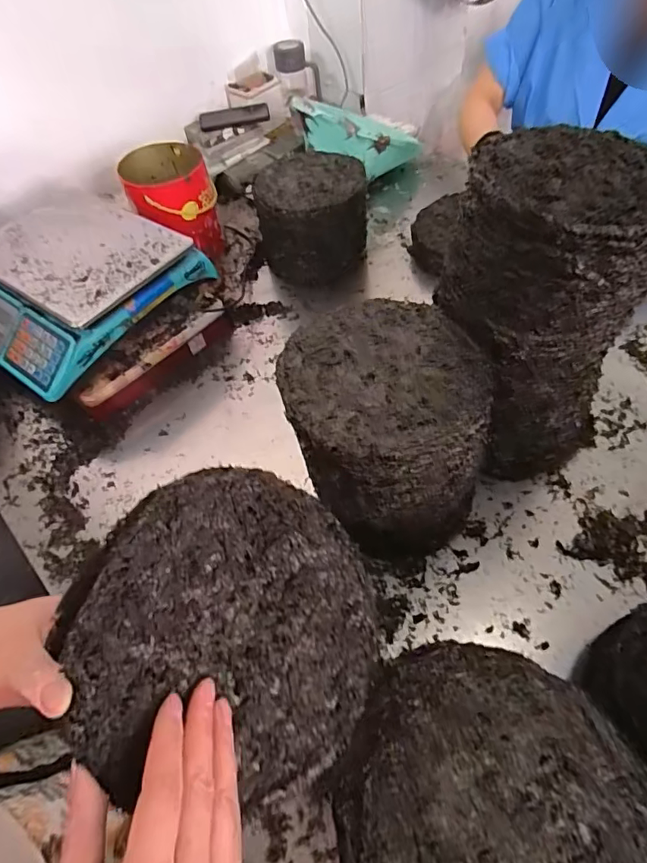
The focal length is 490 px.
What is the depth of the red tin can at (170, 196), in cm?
98.1
